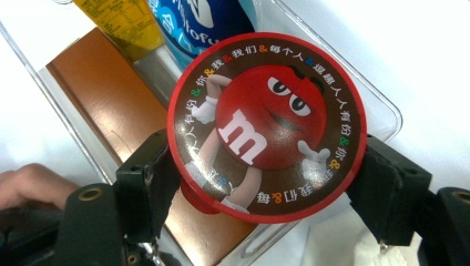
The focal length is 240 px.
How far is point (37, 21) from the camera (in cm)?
25.6
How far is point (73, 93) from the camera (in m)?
0.170
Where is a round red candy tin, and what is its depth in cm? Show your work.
Pixel: (266, 115)
Endpoints: (167, 128), (365, 128)
Size in the image = 365 - 167 = 198 px
True size ~ 6.4 cm
Distance from the camera = focal length * true size / size in the image = 240 * 6.4 / 198 = 7.8 cm
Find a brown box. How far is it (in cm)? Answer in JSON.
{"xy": [121, 109], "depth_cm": 16.5}
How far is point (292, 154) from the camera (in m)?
0.077
